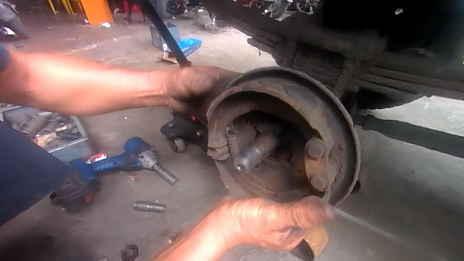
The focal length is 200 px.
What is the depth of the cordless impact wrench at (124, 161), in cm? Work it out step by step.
Edges: (50, 197), (177, 180)
Actual size across the view ≈ 36.1 cm
Size in pixels = √((177 − 50)² + (197 − 180)²) = 128 px
Distance from the camera = focal length × actual size / size in pixels = 200 × 36.1 / 128 = 56.4 cm
